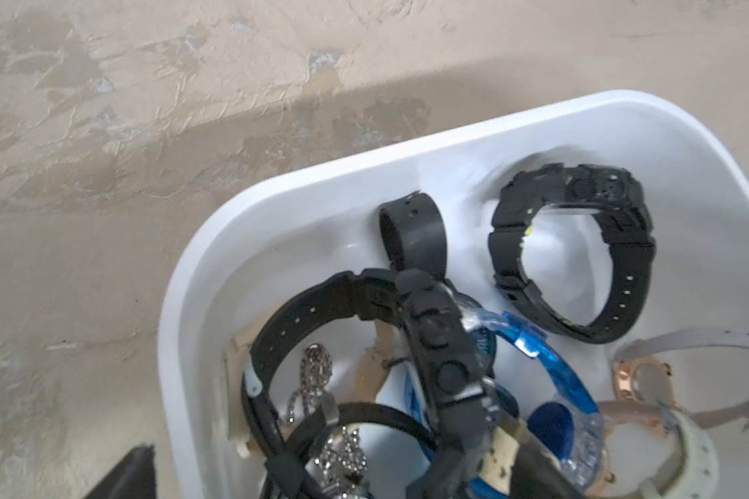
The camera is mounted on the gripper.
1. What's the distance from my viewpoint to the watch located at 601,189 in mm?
191 millimetres
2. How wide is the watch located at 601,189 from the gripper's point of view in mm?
78 millimetres
